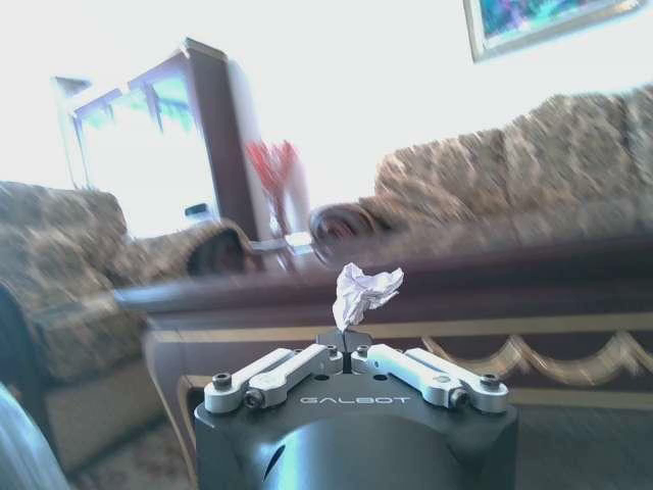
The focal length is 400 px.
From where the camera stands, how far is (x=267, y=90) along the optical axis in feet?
9.26

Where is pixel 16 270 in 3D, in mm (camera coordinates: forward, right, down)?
(1353, -1048, 78)

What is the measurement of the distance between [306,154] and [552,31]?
1.53 m

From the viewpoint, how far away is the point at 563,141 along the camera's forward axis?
5.740 feet

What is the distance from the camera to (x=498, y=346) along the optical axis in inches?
17.75

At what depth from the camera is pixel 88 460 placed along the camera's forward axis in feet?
3.50

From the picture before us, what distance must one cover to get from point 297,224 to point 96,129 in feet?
6.28

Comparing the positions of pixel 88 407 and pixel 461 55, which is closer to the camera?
pixel 88 407

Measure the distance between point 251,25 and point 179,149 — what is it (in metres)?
1.03

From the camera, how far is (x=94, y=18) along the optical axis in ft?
9.14

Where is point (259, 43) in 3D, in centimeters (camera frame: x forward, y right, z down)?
(280.0, -44.1, -144.1)

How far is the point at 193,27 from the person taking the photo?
9.696ft

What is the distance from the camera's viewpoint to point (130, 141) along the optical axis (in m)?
3.07

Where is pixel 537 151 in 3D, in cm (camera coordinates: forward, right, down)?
(180.2, 97.9, -43.6)

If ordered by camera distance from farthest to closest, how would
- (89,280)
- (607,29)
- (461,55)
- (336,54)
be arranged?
(336,54) > (461,55) > (607,29) > (89,280)

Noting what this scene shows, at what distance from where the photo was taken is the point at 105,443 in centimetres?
111.1

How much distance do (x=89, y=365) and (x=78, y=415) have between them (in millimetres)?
140

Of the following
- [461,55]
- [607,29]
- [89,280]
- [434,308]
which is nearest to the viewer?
[434,308]

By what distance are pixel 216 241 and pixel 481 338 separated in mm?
1205

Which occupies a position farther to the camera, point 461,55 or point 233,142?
point 233,142

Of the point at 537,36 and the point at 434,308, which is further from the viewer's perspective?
the point at 537,36

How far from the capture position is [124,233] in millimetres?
1827

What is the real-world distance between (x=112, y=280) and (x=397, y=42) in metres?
2.01
